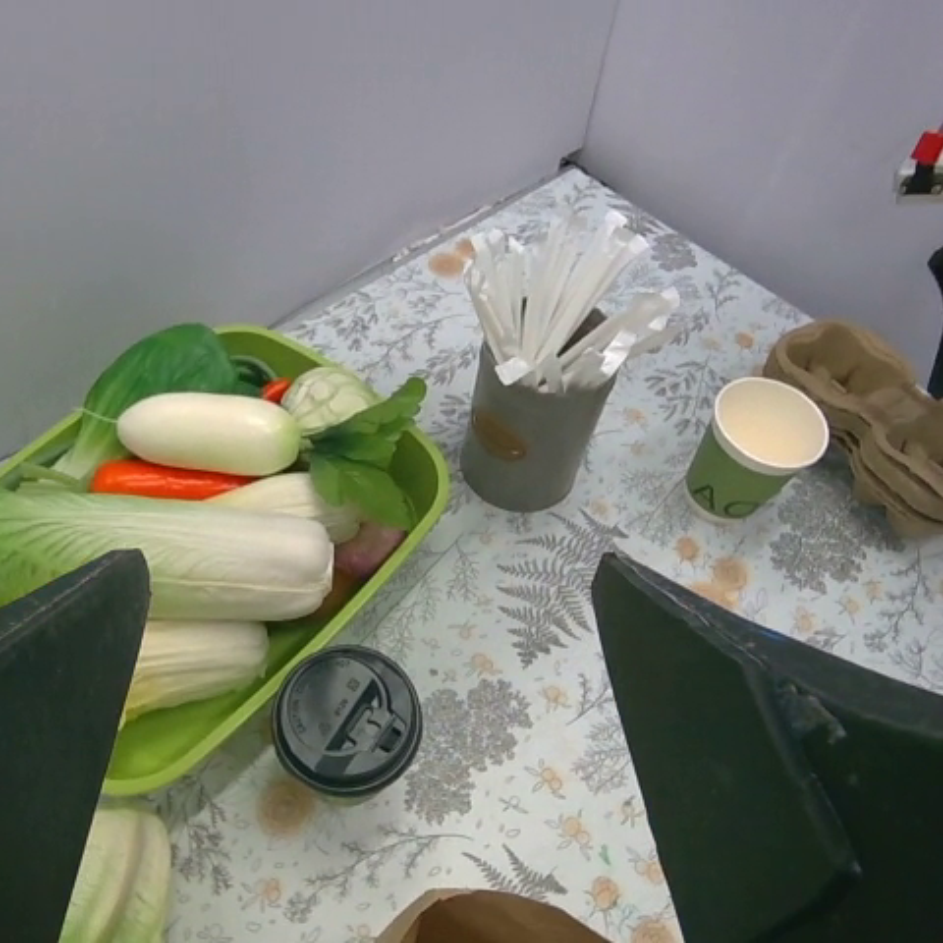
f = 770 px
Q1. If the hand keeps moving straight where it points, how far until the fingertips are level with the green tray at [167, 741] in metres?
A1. 0.121 m

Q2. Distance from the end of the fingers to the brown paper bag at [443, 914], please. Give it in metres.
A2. 0.149 m

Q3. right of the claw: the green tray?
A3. nope

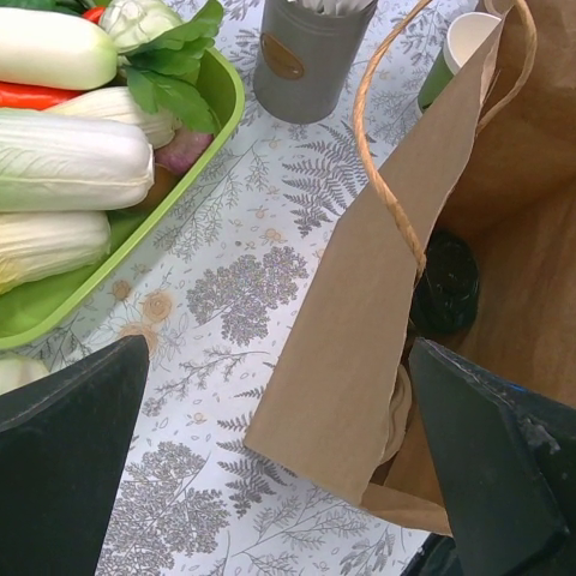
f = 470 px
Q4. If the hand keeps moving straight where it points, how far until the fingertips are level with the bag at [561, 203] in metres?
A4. 0.179 m

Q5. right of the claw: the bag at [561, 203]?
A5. yep

